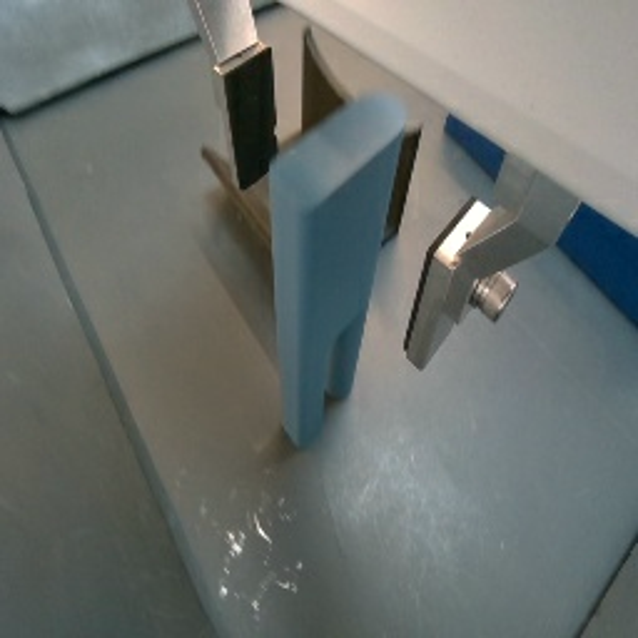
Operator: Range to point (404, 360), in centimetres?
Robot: Approx. 26.5 centimetres
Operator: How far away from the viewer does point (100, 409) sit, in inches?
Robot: Approx. 8.8 inches
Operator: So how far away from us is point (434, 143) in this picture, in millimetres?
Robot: Approx. 365 millimetres
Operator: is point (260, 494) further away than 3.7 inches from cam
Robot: Yes
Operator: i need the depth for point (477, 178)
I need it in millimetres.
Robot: Approx. 346 millimetres
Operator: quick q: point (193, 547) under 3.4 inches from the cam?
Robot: No
